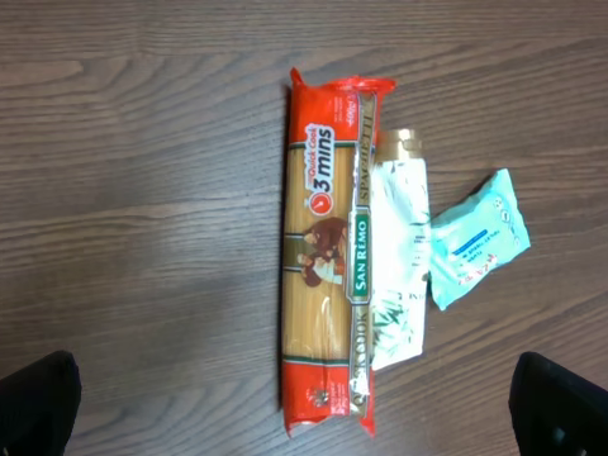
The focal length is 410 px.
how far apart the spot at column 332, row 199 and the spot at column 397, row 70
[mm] I get 159 mm.
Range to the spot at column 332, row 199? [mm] Estimated at 339 mm.
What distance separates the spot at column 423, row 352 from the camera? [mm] Around 409 mm.
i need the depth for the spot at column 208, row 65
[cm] Roughly 35.2 cm from the viewpoint.
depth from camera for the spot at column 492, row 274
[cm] It's 43.2 cm away.
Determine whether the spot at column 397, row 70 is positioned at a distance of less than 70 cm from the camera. yes
